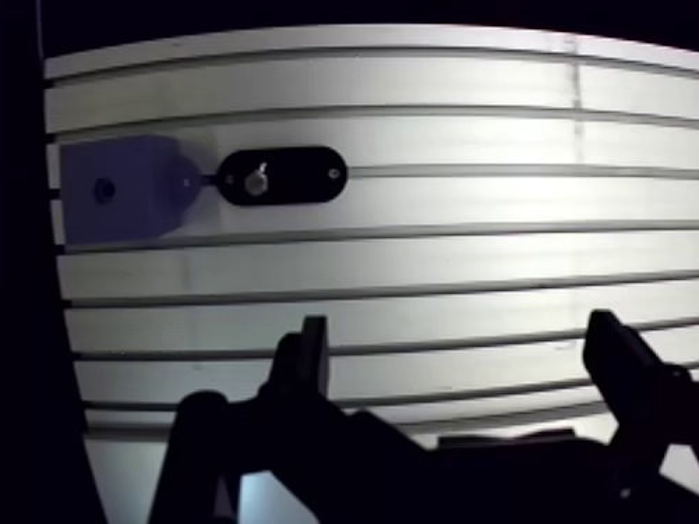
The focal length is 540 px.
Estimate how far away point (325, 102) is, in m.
0.417
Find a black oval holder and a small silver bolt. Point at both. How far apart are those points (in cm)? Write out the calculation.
Black oval holder: at (299, 176), depth ~ 41.5 cm
Small silver bolt: at (254, 176), depth ~ 37.4 cm
Difference across the image ~ 2.8 cm
Depth difference = 41.5 - 37.4 = 4.1 cm
Distance = sqrt(difference across the image**2 + depth difference**2) = sqrt(2.8**2 + 4.1**2) = 5.0 cm
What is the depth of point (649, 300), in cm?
46.8
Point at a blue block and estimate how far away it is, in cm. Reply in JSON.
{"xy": [123, 190], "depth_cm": 35.2}
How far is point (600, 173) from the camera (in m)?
0.447
